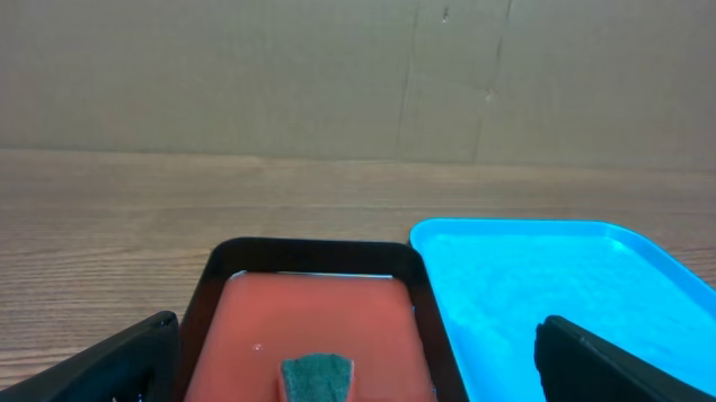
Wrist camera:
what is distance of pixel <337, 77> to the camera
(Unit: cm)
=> 55.1 cm
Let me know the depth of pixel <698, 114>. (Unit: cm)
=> 65.9 cm
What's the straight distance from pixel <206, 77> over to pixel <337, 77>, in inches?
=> 7.5 in
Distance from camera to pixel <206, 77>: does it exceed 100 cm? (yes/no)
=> no
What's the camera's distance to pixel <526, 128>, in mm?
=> 630 mm
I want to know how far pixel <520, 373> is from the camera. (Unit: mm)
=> 279 mm
